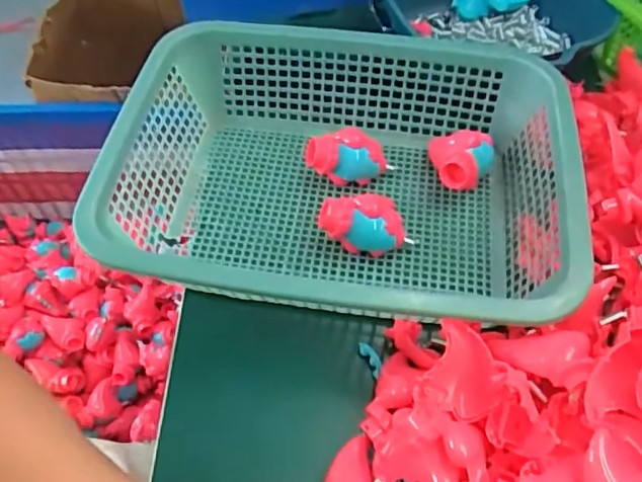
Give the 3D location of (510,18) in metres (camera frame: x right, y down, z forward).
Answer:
(0.206, -0.241, 0.633)

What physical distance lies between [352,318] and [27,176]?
0.889 metres

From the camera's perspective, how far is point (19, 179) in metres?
1.109

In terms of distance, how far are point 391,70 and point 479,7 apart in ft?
0.663

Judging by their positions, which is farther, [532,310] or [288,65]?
[288,65]

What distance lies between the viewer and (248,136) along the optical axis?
56.5 centimetres

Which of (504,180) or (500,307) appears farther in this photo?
(504,180)

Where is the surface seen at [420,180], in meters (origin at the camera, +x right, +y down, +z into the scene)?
(0.092, -0.056, 0.540)

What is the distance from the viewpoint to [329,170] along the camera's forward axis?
0.505 m

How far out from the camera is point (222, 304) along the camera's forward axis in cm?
46.1

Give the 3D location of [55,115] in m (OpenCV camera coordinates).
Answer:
(-0.463, -0.218, 1.020)

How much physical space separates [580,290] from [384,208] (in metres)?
0.162

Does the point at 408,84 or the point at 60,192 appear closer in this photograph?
the point at 408,84

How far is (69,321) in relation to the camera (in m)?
0.922

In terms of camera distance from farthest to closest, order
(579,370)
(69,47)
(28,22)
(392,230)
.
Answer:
(28,22)
(69,47)
(392,230)
(579,370)

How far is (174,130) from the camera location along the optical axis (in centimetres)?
51.1

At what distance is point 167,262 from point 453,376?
19.6 cm

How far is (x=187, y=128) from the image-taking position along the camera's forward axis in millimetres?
530

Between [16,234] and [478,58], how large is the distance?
40.56 inches

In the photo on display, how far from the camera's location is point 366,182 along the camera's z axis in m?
0.525

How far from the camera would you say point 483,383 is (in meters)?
0.364

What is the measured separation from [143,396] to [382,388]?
638mm

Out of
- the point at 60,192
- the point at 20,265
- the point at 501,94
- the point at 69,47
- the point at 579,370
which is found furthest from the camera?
the point at 69,47
